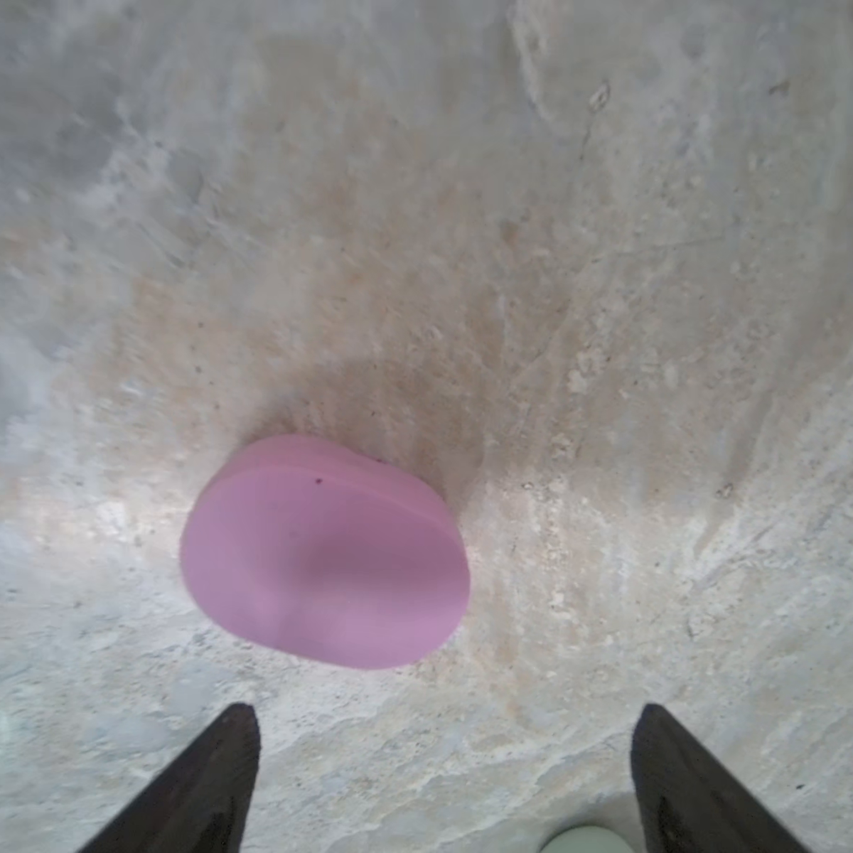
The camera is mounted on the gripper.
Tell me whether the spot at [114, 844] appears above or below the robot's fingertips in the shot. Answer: below
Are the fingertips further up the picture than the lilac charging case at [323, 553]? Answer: no
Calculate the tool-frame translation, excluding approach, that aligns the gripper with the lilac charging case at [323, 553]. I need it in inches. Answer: left by 0.8 inches; up by 1.2 inches
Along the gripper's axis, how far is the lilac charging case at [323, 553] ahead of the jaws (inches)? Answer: 0.6 inches
